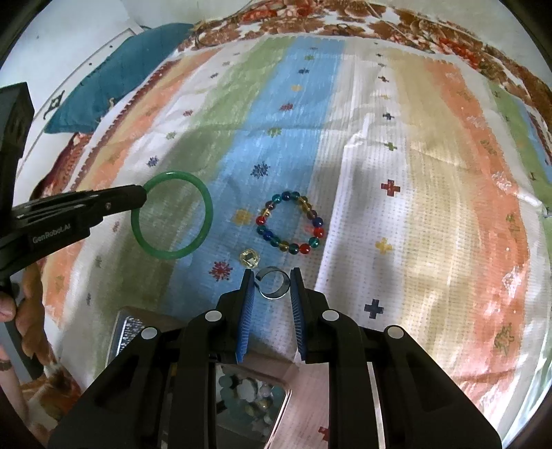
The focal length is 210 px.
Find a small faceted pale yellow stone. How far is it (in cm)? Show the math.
Location: (248, 257)
Endpoints: (241, 252), (258, 265)
Apparent size = √((258 - 241)² + (265 - 252)²) = 21 px
True size ≈ 2.1 cm
Depth = focal length · true size / apparent size = 210 · 2.1 / 21 = 21.0 cm
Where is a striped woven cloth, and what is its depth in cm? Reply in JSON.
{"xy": [414, 206], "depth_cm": 17.5}
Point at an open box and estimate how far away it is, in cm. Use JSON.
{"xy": [248, 397], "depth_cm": 13.8}
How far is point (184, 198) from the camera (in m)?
0.24
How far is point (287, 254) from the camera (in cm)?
18.9
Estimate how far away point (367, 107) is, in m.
0.24
